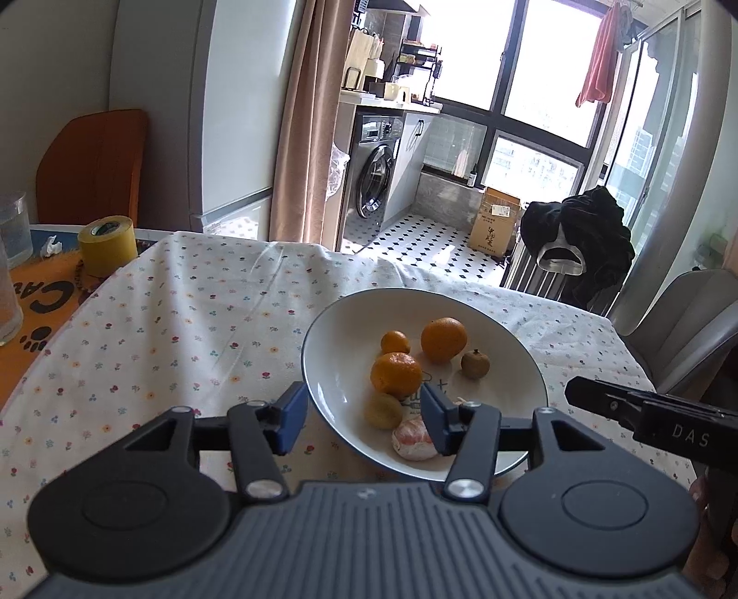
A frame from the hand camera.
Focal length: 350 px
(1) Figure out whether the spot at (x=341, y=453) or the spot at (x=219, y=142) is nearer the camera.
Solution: spot at (x=341, y=453)
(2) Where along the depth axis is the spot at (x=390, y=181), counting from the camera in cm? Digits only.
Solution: 204.5
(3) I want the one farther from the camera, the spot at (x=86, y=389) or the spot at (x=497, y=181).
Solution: spot at (x=497, y=181)
